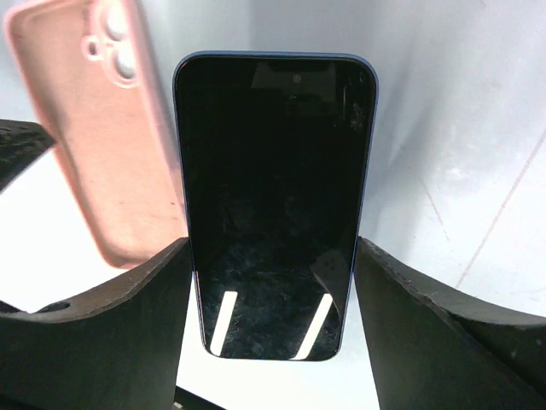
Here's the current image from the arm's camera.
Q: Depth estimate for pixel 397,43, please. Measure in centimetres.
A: I'd estimate 13.7 cm.
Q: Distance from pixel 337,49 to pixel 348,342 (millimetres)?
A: Approximately 161 mm.
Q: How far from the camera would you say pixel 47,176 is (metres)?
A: Looks like 0.221 m.
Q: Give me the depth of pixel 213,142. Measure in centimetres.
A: About 12.6 cm from the camera.
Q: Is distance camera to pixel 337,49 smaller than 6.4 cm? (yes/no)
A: no
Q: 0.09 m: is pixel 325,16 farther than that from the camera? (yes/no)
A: yes
